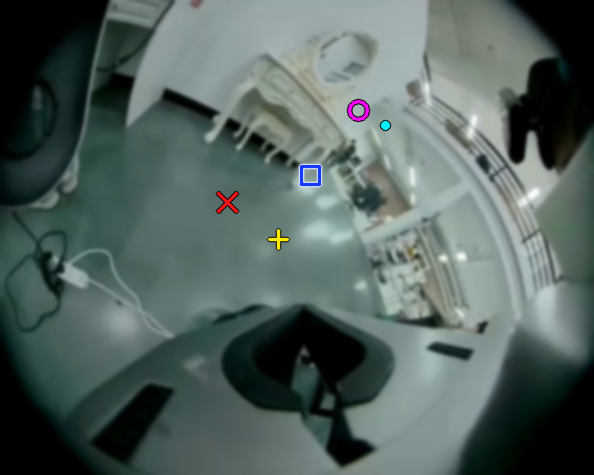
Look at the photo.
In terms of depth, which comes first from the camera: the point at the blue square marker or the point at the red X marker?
point at the red X marker
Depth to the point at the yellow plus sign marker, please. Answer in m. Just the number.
1.02
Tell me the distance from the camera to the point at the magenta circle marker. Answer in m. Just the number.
1.19
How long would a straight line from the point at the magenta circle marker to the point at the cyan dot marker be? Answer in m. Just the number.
4.28
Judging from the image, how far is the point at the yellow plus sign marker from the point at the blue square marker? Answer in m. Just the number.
1.62
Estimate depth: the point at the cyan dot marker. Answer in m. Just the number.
3.73
